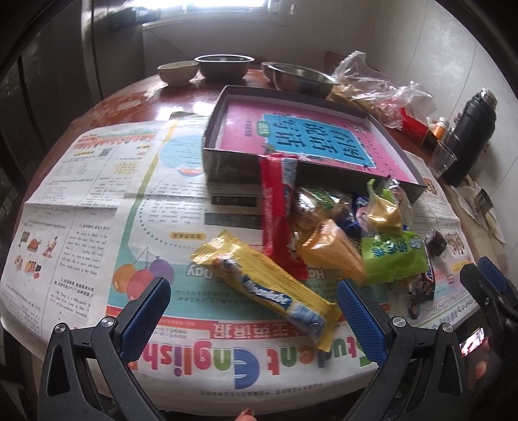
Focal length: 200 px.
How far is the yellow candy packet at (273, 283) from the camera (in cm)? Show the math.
Physical size: about 2.9 cm
Edge pixels: (260, 303), (284, 269)
Size in the image = sqrt((284 - 260)^2 + (303 - 269)^2) = 42 px
Distance = focal length * physical size / size in the image = 200 * 2.9 / 42 = 13.8 cm
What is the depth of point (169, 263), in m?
0.147
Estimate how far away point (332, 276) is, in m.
0.160
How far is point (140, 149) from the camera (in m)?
0.232
